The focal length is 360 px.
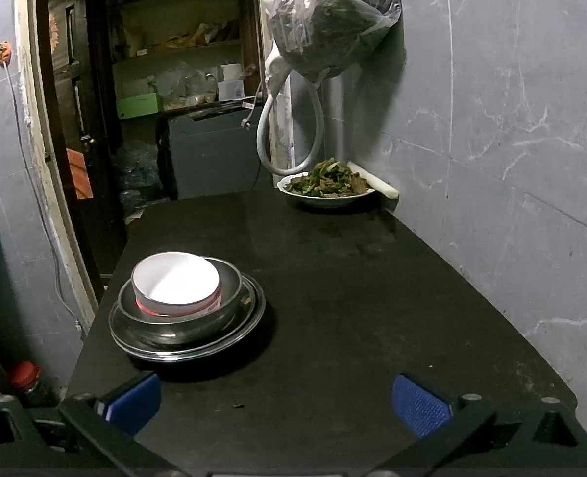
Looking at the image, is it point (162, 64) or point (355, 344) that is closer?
point (355, 344)

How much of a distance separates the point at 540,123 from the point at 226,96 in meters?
2.028

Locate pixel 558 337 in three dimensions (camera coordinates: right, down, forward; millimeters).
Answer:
(270, 89, 284)

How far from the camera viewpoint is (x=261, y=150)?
3.004 feet

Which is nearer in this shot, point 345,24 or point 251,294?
point 251,294

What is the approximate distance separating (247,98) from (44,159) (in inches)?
34.02

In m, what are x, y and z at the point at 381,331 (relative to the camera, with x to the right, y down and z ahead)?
(0.092, 0.095, 0.360)

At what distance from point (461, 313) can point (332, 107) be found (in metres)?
0.699

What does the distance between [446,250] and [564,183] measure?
245 mm

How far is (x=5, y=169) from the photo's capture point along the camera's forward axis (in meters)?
0.850

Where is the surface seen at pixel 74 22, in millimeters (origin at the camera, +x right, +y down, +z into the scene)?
(-1039, -1112, 1307)

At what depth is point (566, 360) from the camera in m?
0.269

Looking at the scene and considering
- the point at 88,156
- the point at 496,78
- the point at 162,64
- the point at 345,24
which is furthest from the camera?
the point at 162,64

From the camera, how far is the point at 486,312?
14.96 inches

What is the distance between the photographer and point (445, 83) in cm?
43.6

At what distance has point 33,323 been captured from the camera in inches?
41.82

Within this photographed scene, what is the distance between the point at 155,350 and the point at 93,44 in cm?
182.2

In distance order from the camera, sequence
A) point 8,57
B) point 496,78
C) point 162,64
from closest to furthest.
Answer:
point 496,78
point 8,57
point 162,64

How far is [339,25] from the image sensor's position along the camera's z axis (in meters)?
0.518

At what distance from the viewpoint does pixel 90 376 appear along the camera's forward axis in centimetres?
30.7

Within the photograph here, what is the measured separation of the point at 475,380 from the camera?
286mm

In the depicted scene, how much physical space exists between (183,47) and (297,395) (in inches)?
86.42

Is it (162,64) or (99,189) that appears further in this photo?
(162,64)
